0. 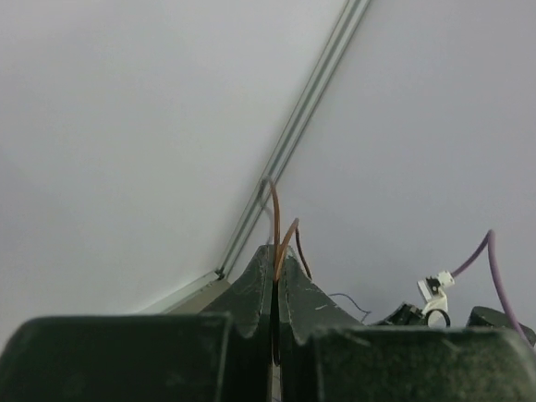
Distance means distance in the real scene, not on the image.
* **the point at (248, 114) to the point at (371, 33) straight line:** 264 mm
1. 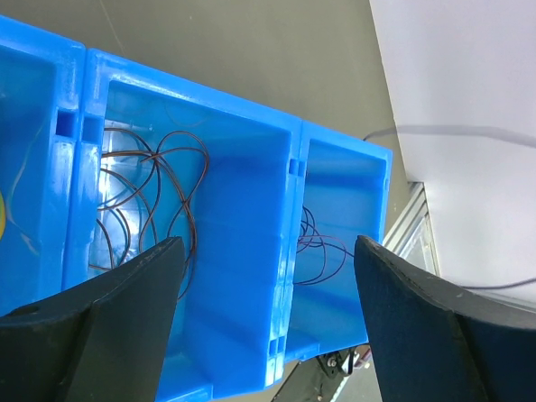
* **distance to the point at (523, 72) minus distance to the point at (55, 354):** 423 mm
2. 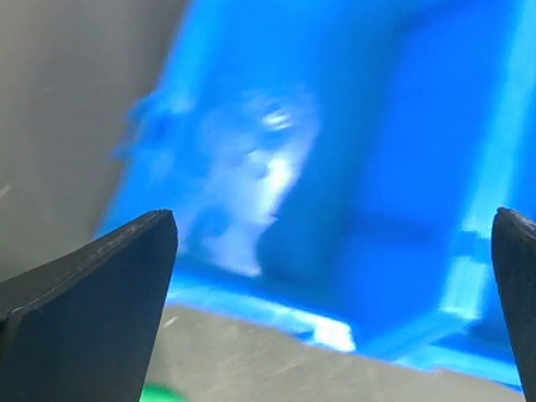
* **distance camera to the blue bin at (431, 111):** 287 mm
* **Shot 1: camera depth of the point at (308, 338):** 394 mm
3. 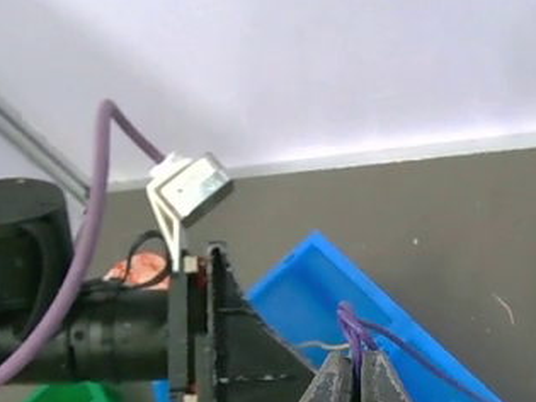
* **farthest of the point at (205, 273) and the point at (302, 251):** The point at (302, 251)
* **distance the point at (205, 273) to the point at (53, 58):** 626 mm
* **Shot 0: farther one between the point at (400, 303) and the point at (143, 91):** The point at (400, 303)
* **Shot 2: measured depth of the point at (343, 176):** 336 mm
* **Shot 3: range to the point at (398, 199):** 755 mm
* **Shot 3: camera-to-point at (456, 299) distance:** 629 mm
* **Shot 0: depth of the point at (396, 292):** 700 mm
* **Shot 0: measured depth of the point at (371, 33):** 626 mm
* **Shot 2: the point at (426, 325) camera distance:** 246 mm
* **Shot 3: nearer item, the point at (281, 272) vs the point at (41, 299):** The point at (41, 299)
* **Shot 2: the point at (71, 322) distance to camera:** 99 mm
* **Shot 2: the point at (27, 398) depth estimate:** 86 mm
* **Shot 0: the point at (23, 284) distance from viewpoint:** 402 mm
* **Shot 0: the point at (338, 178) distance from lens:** 709 mm
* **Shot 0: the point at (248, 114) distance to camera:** 590 mm
